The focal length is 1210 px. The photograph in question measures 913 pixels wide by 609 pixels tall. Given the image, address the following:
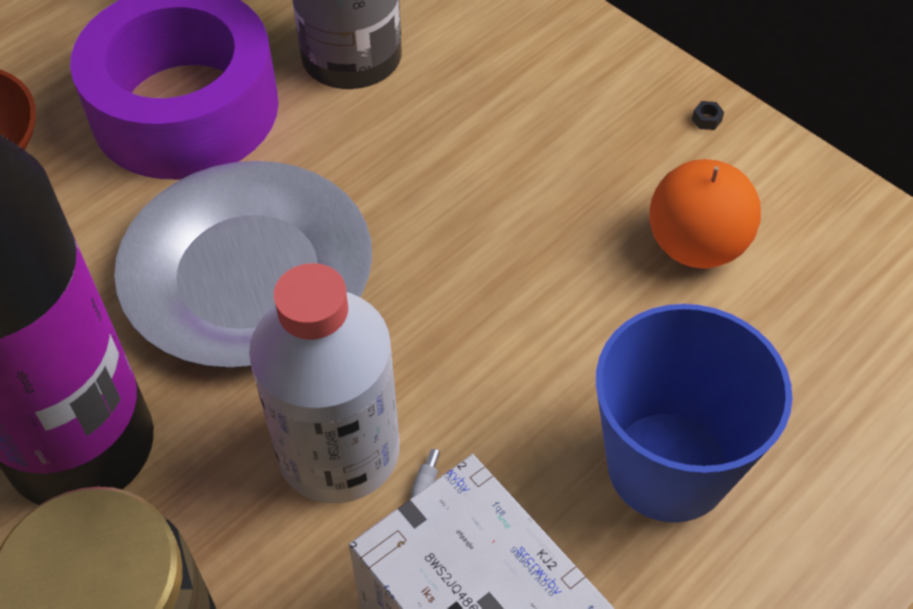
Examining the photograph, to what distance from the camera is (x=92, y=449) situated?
56.1 centimetres

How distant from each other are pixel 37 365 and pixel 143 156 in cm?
23.3

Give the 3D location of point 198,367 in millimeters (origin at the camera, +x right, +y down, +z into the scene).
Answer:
(-137, 34, 641)

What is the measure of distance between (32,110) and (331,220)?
0.191 m

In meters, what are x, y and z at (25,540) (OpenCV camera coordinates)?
(-0.172, 0.094, 0.482)

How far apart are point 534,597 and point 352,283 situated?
0.749 ft

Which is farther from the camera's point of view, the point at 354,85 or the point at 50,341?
the point at 354,85

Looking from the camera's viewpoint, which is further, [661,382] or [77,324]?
[661,382]

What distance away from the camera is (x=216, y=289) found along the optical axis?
665mm

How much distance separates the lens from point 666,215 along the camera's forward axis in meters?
0.646

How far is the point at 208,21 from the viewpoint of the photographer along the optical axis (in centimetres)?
73.4

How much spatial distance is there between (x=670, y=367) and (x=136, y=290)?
287mm

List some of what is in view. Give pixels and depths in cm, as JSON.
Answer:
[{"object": "plate", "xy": [232, 254], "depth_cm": 67.8}]

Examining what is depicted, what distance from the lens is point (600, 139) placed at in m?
0.732

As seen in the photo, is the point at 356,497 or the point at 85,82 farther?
the point at 85,82

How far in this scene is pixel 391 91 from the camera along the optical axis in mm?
755

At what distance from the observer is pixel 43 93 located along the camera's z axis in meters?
0.756

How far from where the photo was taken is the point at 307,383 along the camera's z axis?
1.685 feet
